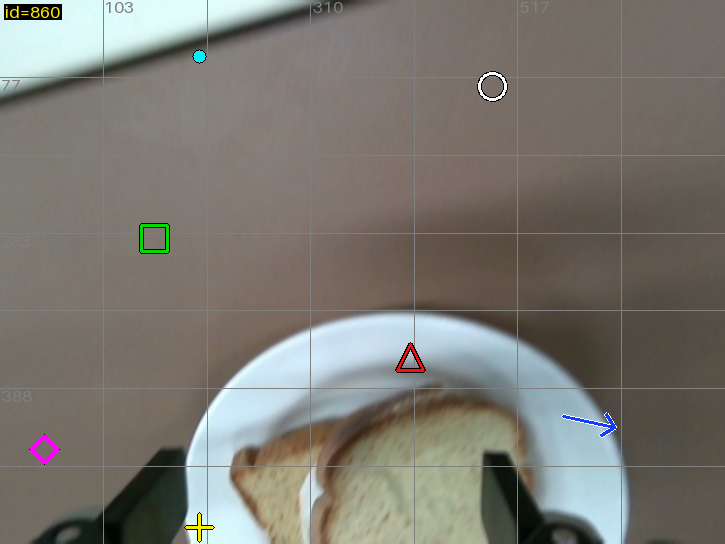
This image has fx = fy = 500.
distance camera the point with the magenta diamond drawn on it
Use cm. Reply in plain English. Around 30.2 centimeters.
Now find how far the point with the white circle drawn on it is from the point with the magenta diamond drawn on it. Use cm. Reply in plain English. About 32.7 centimeters apart.
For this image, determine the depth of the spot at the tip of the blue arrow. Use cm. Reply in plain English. Its depth is about 26.9 centimeters.
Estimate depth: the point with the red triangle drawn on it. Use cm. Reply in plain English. That's 24.2 centimeters.
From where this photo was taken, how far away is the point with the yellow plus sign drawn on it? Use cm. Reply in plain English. 27.0 centimeters from the camera.
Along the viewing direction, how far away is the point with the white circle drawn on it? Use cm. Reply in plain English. Around 23.6 centimeters.
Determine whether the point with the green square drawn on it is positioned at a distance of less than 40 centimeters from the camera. yes
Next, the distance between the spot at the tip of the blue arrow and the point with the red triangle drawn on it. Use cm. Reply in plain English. roughly 12.6 centimeters
